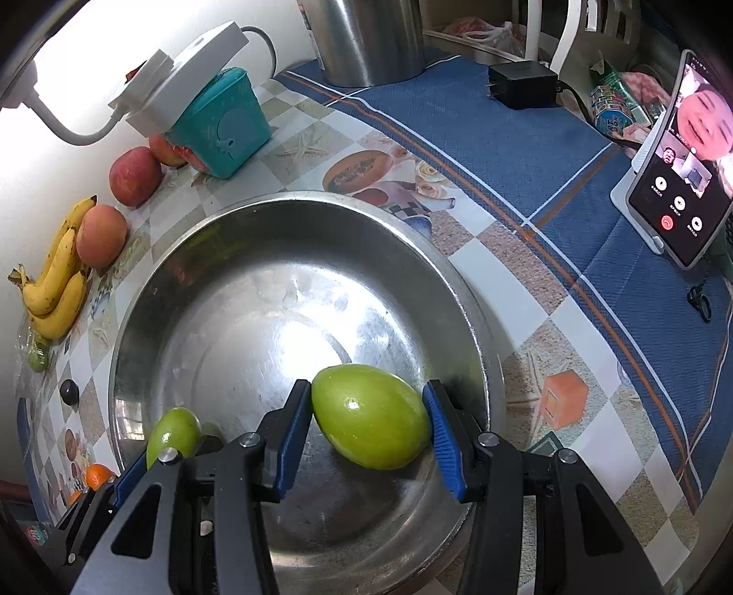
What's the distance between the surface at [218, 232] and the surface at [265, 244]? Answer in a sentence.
The distance is about 33 mm.

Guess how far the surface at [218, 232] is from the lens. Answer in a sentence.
I'd say 155 mm.

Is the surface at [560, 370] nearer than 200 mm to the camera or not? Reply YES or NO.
YES

